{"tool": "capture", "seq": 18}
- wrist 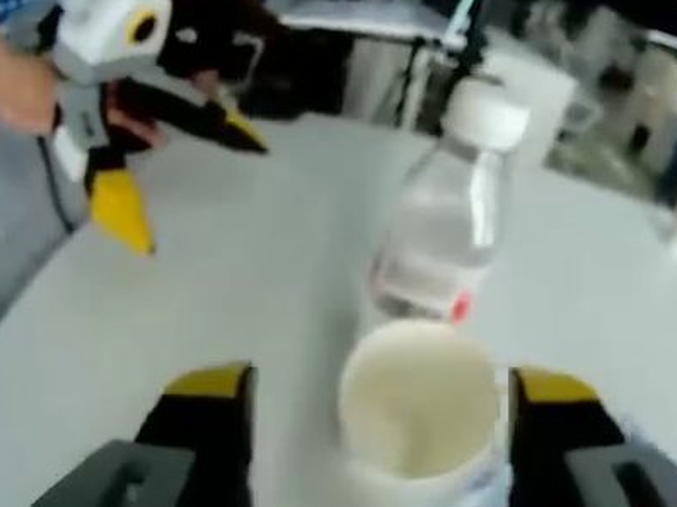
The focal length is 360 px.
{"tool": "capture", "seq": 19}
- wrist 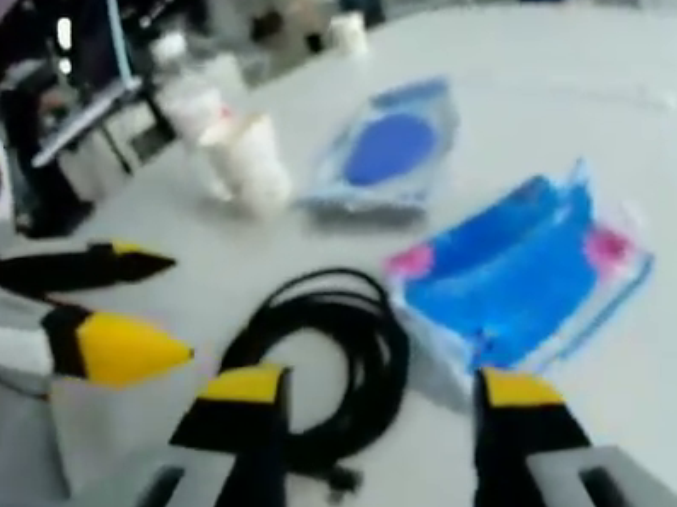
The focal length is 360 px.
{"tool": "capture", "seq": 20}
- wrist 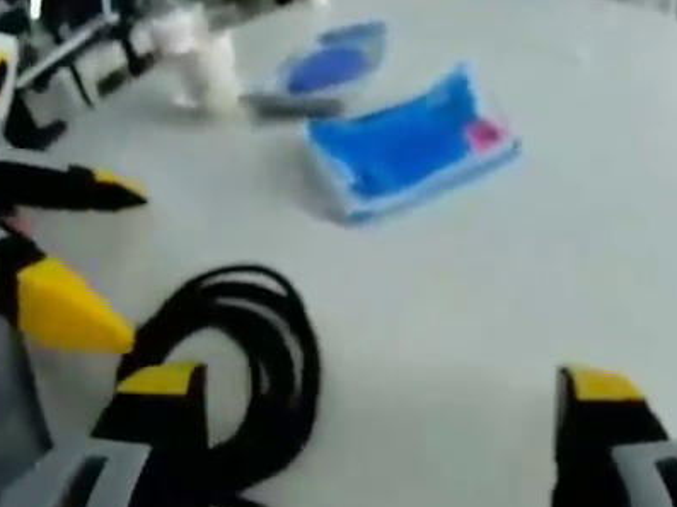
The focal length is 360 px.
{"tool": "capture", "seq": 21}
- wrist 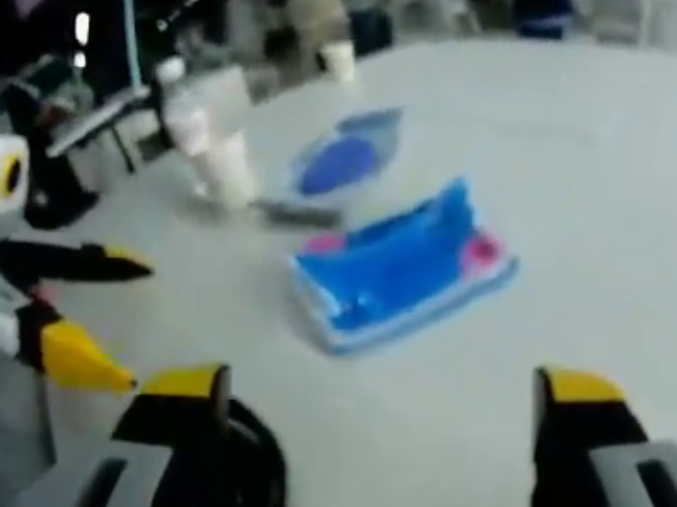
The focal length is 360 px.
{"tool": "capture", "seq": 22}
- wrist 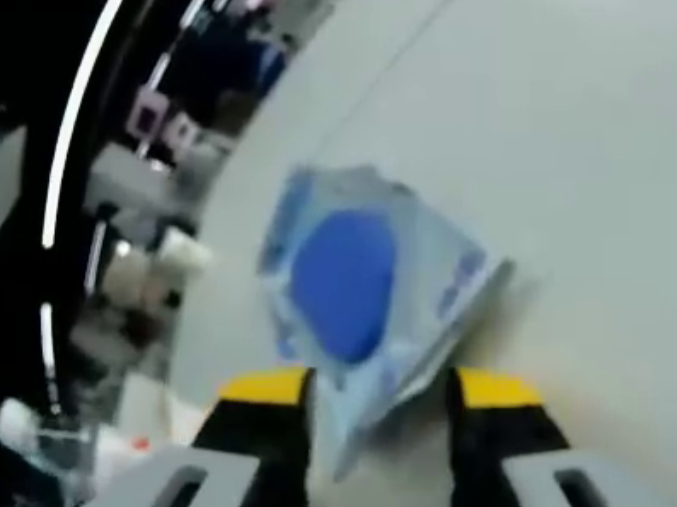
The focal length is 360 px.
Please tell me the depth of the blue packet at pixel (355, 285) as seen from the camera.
The blue packet at pixel (355, 285) sits about 18.9 cm away.
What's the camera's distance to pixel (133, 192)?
Looks like 442.6 cm.
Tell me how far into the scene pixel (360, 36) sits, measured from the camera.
It's 42.0 cm away.
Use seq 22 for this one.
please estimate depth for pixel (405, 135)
Looks like 22.7 cm.
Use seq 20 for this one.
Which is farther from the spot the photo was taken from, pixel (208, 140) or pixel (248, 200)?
Looks like pixel (208, 140).
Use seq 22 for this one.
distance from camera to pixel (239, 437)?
I'd say 7.7 cm.
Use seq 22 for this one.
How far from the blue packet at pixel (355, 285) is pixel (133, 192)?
approx 518.1 cm
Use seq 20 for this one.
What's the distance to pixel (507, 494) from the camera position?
That's 10.0 cm.
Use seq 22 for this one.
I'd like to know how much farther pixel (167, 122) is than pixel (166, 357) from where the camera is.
That's about 68.1 cm.
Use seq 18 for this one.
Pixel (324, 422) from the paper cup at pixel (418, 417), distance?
Roughly 8.1 cm.
